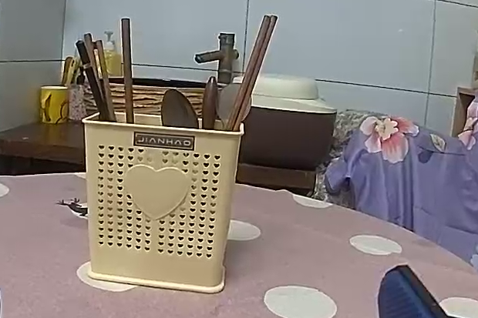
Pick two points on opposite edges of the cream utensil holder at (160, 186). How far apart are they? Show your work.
Actual span ≈ 12.9 cm
Edge pixels: (88, 193), (230, 210)
Span in the image = √((230 - 88)² + (210 - 193)²) = 143 px
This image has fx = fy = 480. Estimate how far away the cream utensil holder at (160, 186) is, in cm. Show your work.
Distance from the camera = focal length · actual span / span in the image = 480 · 12.9 / 143 = 43.3 cm
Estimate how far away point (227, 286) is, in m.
0.446
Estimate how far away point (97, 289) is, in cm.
41.8
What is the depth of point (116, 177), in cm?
41.8
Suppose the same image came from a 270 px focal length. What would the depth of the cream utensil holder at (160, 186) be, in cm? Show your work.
Distance from the camera = focal length · actual span / span in the image = 270 · 12.9 / 143 = 24.4 cm
